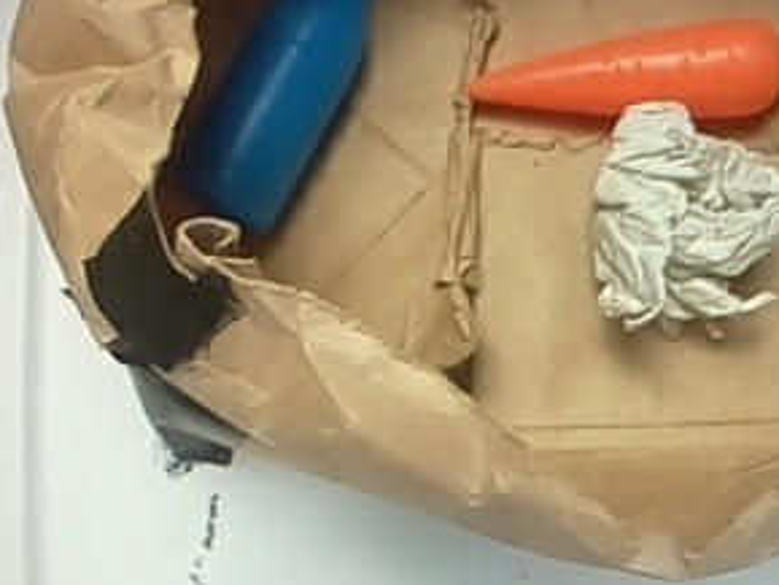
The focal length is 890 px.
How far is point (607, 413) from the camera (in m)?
0.271
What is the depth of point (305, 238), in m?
0.281
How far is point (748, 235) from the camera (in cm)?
24.2
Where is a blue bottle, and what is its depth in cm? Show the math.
Position in the image: (281, 93)
Edge pixels: (252, 30), (349, 83)
Size in pixels = sqrt((349 - 252)^2 + (83 - 30)^2) = 111 px
Real size ≈ 3.2 cm
Depth = focal length * real size / size in pixels = 890 * 3.2 / 111 = 25.7 cm
